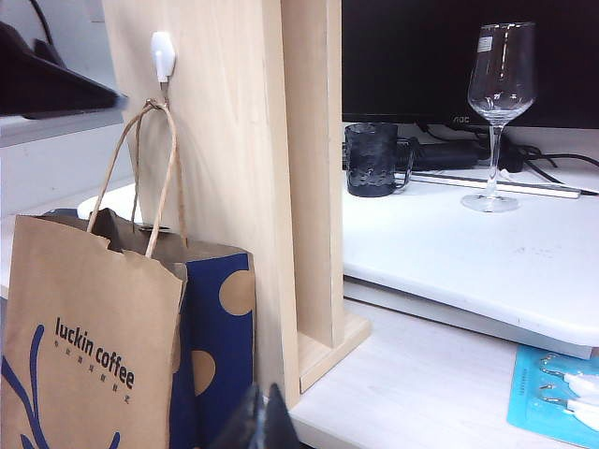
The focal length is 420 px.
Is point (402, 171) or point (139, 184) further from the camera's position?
point (402, 171)

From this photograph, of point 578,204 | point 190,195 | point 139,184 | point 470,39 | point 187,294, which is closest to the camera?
point 187,294

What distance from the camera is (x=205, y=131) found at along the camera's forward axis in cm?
31.0

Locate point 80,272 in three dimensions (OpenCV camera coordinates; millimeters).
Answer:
(-158, 35, 300)

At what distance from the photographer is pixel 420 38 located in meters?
0.663

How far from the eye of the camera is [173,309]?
0.822 feet

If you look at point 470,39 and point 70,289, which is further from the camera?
point 470,39

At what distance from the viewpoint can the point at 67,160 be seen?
87.2 cm

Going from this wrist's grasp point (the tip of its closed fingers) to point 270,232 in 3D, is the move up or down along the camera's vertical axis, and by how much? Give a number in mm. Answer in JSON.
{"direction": "up", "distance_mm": 31}

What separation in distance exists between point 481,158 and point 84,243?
63.0 cm

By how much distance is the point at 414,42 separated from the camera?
2.198 feet

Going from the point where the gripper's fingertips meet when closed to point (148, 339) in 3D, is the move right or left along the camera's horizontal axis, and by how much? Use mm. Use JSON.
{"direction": "left", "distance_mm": 87}

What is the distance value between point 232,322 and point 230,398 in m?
0.058

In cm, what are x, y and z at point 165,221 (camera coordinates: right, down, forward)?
(-12.6, -0.2, 38.5)

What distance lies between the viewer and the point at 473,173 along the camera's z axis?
2.243ft

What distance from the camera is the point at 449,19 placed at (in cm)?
63.3

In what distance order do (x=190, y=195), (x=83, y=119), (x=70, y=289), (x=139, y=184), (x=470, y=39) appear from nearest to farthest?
(x=70, y=289) → (x=190, y=195) → (x=139, y=184) → (x=470, y=39) → (x=83, y=119)

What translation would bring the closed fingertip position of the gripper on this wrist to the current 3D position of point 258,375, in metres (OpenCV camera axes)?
(-0.029, 0.087, 0.252)

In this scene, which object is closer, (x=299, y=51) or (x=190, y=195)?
(x=299, y=51)

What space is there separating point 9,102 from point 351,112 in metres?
0.571

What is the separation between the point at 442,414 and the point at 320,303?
0.416ft

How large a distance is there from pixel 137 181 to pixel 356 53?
47.6 cm

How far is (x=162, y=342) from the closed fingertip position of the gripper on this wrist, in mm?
179

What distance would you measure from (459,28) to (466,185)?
231 millimetres

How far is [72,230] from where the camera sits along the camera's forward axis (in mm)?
306

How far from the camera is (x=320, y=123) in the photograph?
0.316 meters

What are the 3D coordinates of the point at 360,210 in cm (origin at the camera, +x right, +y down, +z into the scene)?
(7.7, -1.7, 58.1)
